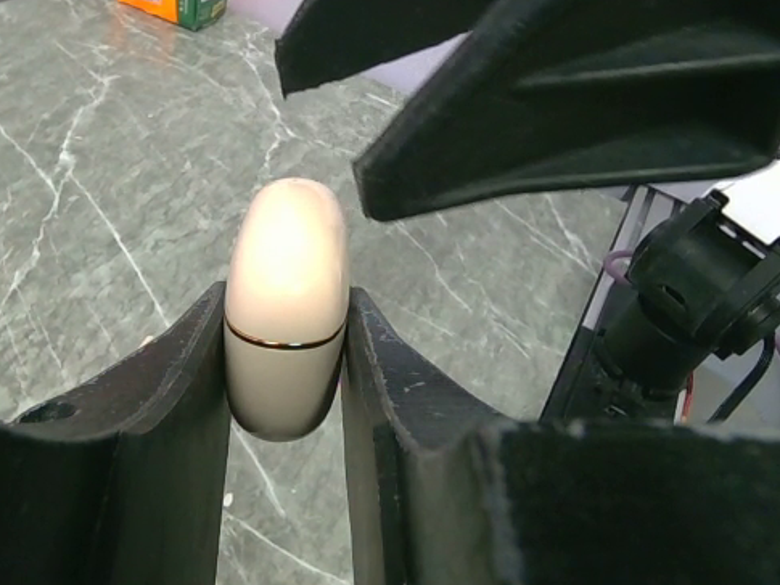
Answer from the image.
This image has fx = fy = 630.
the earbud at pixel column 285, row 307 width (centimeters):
2.1
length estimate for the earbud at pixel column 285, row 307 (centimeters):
5.2
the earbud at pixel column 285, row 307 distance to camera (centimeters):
10.5
